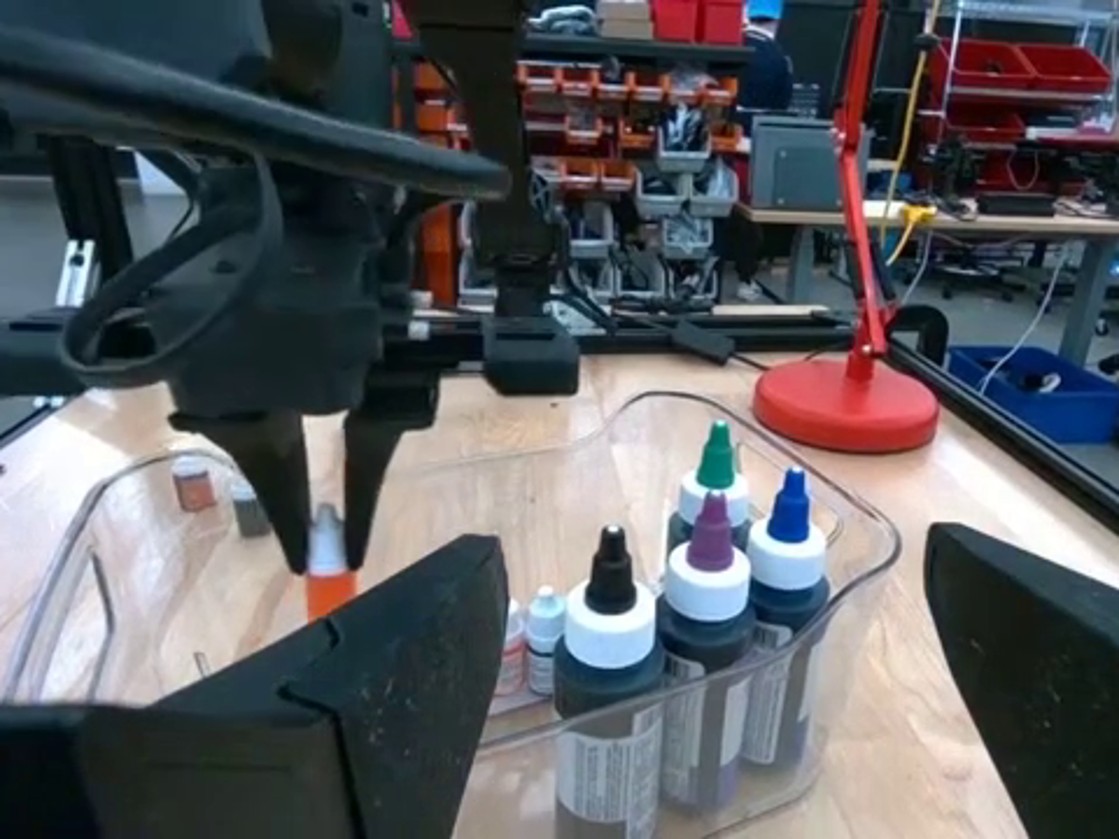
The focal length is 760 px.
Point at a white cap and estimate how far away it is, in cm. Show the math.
Pixel: (609, 639)
Opposite edges: (565, 624), (653, 624)
Span in pixels = 653 - 565 = 88 px
True span ≈ 2.7 cm
Depth = focal length * true span / span in pixels = 760 * 2.7 / 88 = 23.3 cm
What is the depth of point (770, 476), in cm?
52.2
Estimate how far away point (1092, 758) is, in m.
0.072
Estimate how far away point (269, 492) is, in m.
0.266
